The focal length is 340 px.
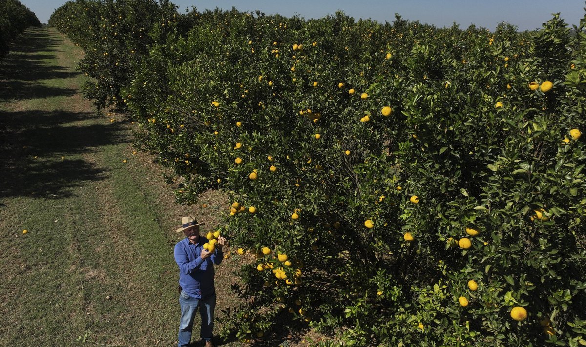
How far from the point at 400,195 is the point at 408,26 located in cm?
1454

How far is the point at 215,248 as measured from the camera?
12.4 feet

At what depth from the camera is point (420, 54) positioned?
3.44 meters

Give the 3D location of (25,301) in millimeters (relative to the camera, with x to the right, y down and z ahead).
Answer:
(-3952, 1895, 5000)

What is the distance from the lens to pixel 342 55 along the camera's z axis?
8.54m

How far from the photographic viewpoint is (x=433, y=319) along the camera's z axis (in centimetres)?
279

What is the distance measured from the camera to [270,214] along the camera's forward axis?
3439mm

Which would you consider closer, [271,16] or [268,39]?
[268,39]

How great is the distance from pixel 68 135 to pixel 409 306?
41.7 feet

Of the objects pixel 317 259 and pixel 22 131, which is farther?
pixel 22 131

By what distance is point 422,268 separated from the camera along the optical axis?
13.0ft

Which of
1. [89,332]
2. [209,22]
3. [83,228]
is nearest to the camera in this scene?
[89,332]

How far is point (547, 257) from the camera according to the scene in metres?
2.10

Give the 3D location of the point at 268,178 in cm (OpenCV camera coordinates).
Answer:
(-26, 6, 356)

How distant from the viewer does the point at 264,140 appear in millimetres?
3842

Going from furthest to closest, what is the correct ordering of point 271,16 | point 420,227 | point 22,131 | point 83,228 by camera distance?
point 271,16 > point 22,131 > point 83,228 > point 420,227

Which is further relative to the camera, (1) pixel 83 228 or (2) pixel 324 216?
(1) pixel 83 228

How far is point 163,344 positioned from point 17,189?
642 centimetres

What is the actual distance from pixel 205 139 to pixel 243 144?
6.43ft

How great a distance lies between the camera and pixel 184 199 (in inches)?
237

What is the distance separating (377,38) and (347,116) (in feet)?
32.4

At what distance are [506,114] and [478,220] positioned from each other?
0.81 metres

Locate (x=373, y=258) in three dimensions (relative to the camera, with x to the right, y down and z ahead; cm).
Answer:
(99, 105, 416)
